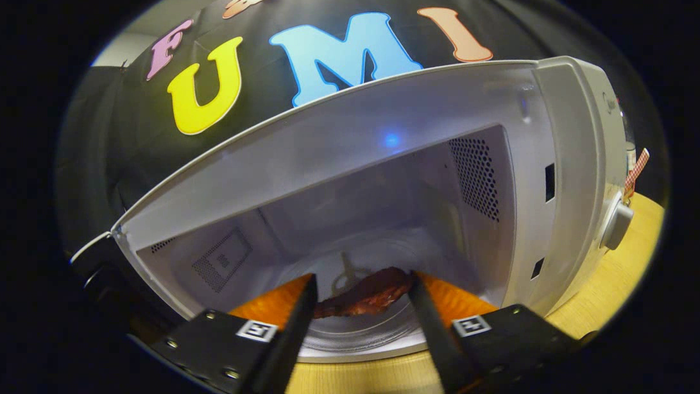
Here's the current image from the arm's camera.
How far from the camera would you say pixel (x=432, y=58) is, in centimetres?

40.9 centimetres

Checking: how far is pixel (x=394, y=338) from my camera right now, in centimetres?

14.0 centimetres

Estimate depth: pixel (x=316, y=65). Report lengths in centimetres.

41.9 centimetres

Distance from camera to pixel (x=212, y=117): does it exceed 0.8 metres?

no

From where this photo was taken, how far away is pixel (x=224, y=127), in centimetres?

45.0 centimetres

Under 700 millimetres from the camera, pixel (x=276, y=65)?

yes

